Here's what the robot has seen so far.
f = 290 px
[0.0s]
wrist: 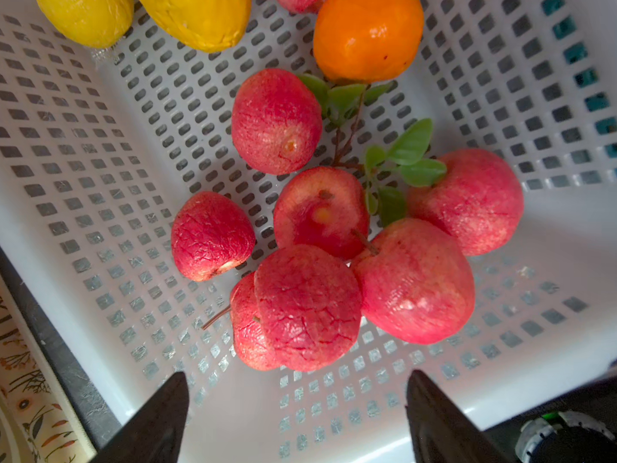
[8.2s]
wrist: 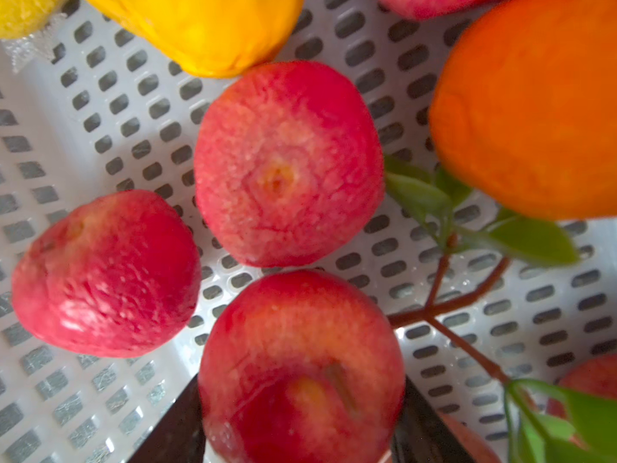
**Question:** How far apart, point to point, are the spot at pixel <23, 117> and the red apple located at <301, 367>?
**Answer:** The red apple located at <301, 367> lies at a distance from the spot at pixel <23, 117> of about 14.3 cm.

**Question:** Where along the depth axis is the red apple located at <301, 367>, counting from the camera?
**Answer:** The distance between the lens and the red apple located at <301, 367> is 7.1 cm.

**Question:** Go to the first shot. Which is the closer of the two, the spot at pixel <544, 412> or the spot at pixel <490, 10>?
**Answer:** Depth-wise, of the spot at pixel <544, 412> and the spot at pixel <490, 10>, the nearer is the spot at pixel <490, 10>.

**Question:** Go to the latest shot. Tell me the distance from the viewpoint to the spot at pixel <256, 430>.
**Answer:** The range from the camera to the spot at pixel <256, 430> is 7.0 cm.

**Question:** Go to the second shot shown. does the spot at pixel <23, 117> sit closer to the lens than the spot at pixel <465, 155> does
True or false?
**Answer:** false

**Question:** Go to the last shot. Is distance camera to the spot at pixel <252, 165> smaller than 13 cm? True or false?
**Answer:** true

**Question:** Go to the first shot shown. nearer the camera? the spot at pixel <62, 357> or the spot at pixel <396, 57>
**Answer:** Looking at the spot at pixel <62, 357> and the spot at pixel <396, 57>, what sits nearer the lens is the spot at pixel <396, 57>.

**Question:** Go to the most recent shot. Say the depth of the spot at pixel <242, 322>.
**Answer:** Looking through the camera, the spot at pixel <242, 322> is about 7.6 cm away.

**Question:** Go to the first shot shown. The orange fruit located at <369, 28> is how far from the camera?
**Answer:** The distance between the lens and the orange fruit located at <369, 28> is 14.3 cm.

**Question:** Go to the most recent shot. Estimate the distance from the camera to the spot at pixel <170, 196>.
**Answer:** The spot at pixel <170, 196> is at a depth of 12.4 cm.

